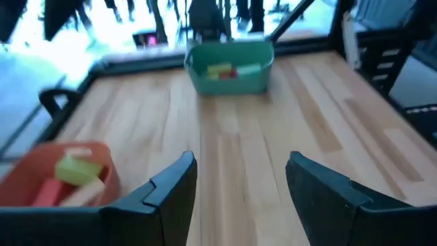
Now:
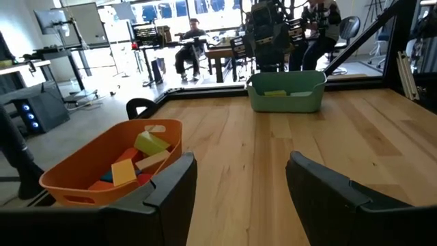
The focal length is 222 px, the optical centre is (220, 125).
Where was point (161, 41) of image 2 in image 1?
out of view
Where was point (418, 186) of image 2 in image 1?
hidden
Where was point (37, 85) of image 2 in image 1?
out of view
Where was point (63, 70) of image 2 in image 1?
out of view
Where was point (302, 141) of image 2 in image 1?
[250, 137]
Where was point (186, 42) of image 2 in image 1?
out of view
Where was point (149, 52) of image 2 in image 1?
out of view
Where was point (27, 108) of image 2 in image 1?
out of view
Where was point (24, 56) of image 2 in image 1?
out of view
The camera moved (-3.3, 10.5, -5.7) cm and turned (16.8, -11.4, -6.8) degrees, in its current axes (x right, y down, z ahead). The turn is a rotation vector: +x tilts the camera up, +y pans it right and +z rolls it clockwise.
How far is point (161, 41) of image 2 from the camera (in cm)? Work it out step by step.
Match in image 1: out of view, so can't triangulate
Estimated depth ≈ 294.5 cm
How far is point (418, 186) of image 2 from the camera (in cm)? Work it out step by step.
Match in image 1: hidden, so can't triangulate
Estimated depth ≈ 27.3 cm
